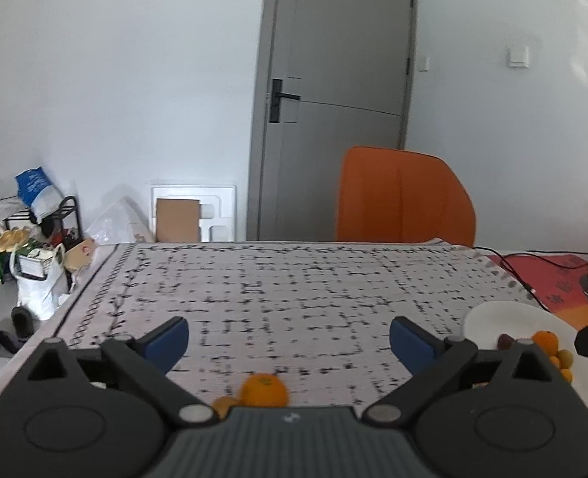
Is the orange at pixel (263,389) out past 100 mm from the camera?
yes

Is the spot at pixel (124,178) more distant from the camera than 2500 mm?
no

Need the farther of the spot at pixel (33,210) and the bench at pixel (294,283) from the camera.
the spot at pixel (33,210)

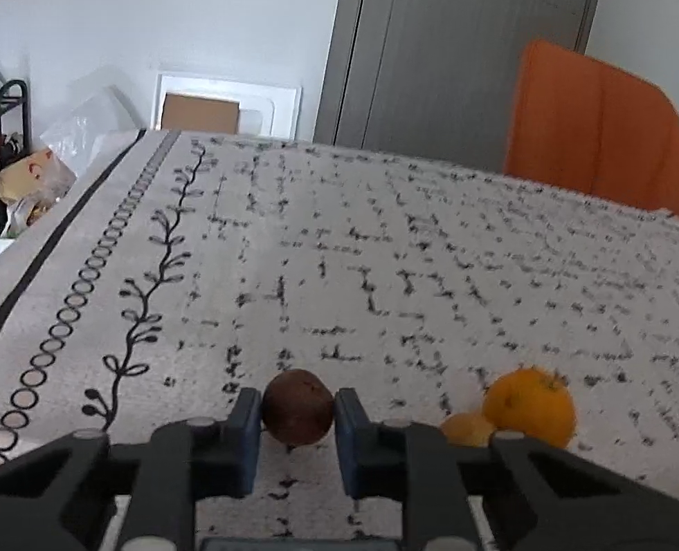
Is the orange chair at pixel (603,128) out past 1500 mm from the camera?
no

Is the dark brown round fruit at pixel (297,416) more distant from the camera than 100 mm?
yes

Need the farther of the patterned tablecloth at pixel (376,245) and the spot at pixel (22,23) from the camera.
the spot at pixel (22,23)

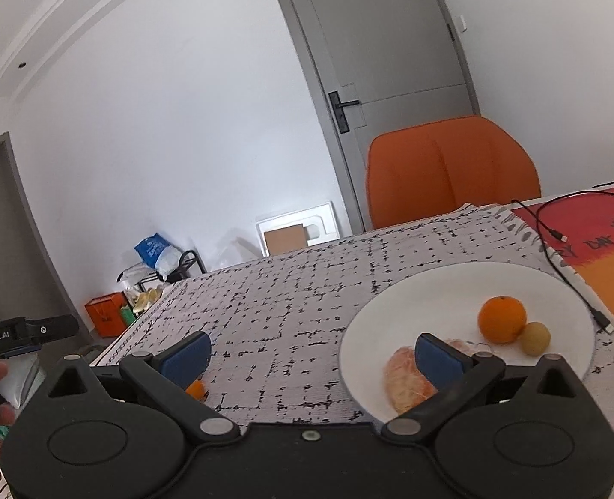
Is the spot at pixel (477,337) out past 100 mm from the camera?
yes

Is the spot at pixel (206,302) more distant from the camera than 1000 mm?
no

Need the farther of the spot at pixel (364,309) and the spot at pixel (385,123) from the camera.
the spot at pixel (385,123)

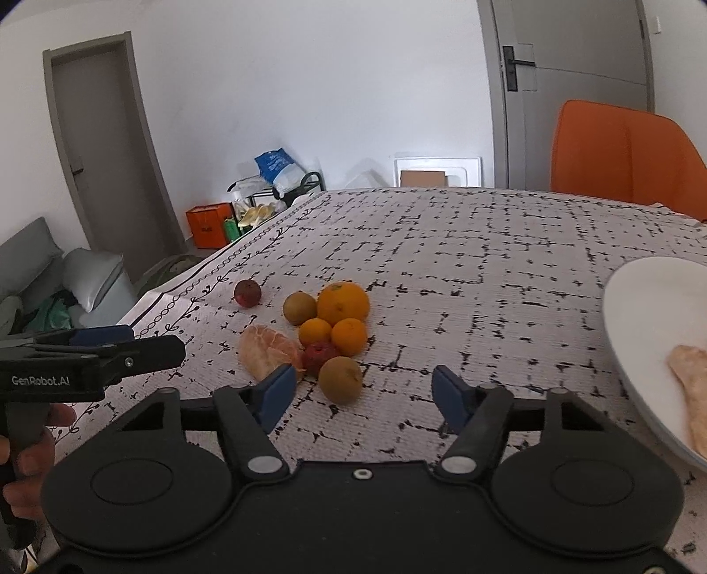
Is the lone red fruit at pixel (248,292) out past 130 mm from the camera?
yes

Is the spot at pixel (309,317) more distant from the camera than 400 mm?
no

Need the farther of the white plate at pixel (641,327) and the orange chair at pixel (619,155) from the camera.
the orange chair

